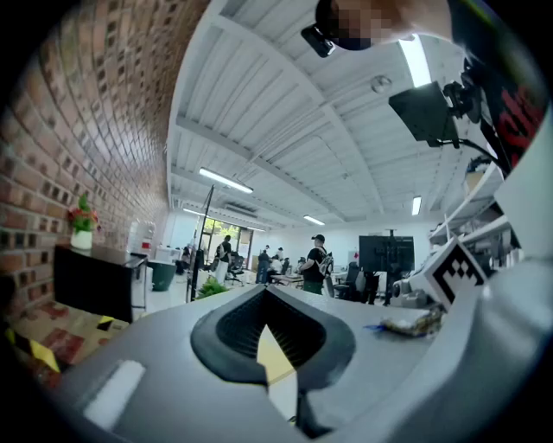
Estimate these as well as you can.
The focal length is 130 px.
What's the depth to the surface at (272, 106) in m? About 1.36m
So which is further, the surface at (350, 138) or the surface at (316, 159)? The surface at (316, 159)
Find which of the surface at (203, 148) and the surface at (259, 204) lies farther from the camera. The surface at (259, 204)
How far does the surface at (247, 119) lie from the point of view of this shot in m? About 1.56m
